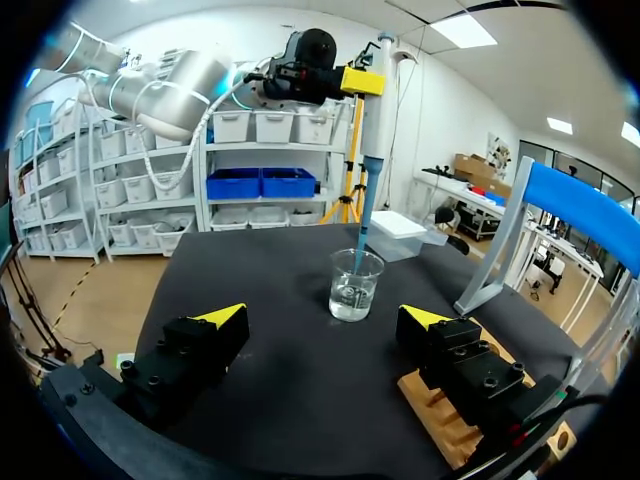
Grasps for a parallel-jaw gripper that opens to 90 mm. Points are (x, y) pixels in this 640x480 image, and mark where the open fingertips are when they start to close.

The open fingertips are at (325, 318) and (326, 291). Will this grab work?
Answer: No

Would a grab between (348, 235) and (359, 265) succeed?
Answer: Yes

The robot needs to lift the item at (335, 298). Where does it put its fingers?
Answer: [[347, 246], [372, 251]]

